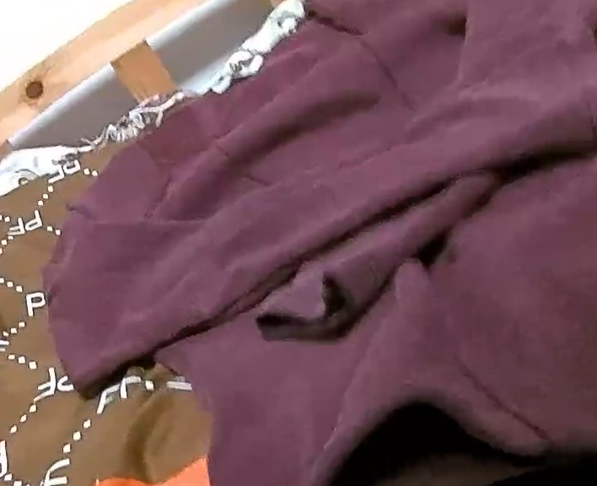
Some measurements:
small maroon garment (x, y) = column 479, row 218
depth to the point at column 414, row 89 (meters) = 0.438
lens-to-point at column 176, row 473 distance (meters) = 0.240
